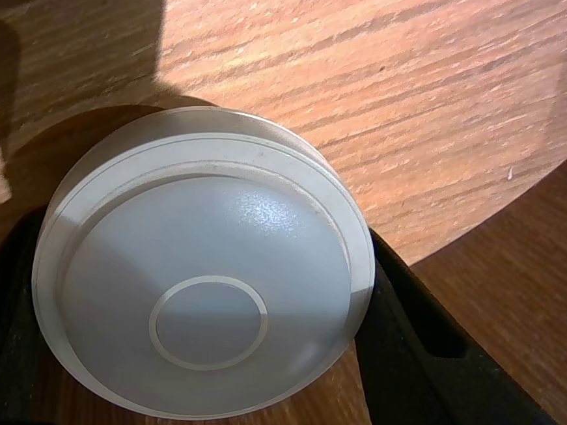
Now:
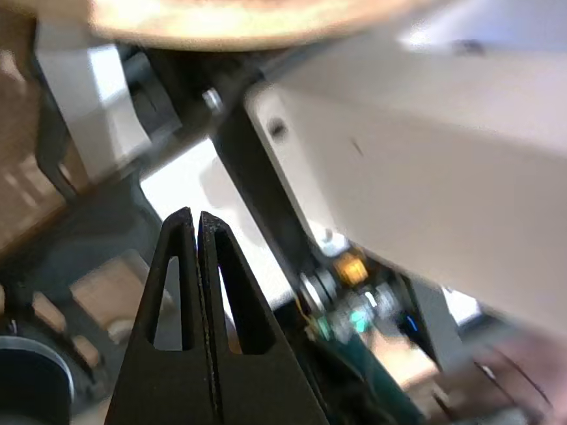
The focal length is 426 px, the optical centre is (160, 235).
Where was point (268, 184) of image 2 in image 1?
out of view
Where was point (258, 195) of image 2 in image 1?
out of view
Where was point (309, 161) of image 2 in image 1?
out of view
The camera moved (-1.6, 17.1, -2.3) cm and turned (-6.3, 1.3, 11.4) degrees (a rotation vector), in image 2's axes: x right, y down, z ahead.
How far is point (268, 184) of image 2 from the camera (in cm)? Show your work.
Match in image 1: out of view, so can't triangulate
Estimated depth ≈ 28.8 cm
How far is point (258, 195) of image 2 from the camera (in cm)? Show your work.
Match in image 1: out of view, so can't triangulate
Estimated depth ≈ 28.9 cm
